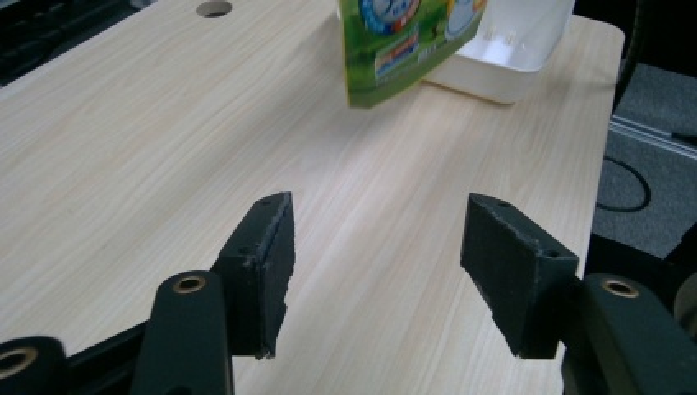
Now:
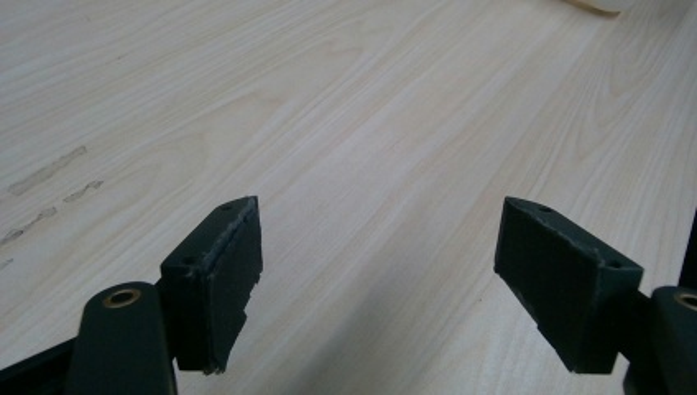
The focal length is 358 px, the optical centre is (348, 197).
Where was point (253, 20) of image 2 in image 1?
[209, 180]
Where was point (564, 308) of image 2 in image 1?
on the gripper
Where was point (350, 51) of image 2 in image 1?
[294, 195]
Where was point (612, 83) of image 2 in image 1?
[511, 177]
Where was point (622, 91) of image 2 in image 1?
[520, 184]
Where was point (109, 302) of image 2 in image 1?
on the gripper
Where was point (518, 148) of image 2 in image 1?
[439, 264]
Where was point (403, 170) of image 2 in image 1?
[349, 308]
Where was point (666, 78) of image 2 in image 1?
[554, 162]
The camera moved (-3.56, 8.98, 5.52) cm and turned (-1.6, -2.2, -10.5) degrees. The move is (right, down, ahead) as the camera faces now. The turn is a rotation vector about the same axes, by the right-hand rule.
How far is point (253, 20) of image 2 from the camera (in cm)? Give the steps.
Same point in image 1: (209, 180)
Lens distortion: small
Corrected for the turn = (209, 180) rotated by (1.6, 2.2, 10.5) degrees = (230, 147)
Parallax in y = 147 - 20 = 127 px
Pixels from centre = 147 - 197 = -50 px
Depth = (focal length * move down - pixels from centre * move ahead) / parallax = (358 * 8.98 - (-50) * 5.52) / 127 = (3214.84 - (-276)) / 127 = 3490.84 / 127 = 27.5 cm
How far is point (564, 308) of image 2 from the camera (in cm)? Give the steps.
Same point in image 1: it moves with the camera, so can't triangulate
Estimated depth ≈ 7.8 cm
